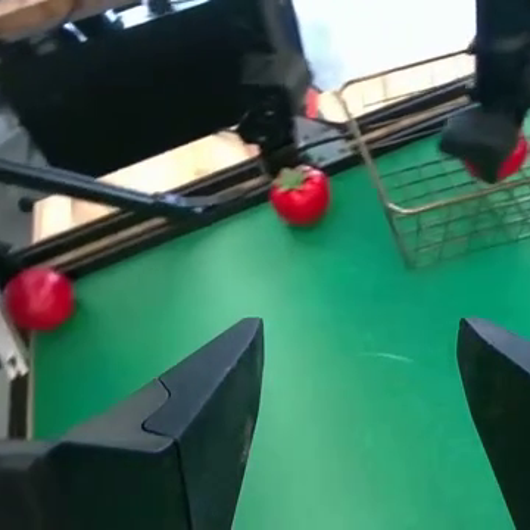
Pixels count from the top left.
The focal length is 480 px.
To fit around the small red round tomato at (302,184), the fingers should spread 6.9 cm.
The picture puts the small red round tomato at (302,184) at a depth of 55.8 cm.
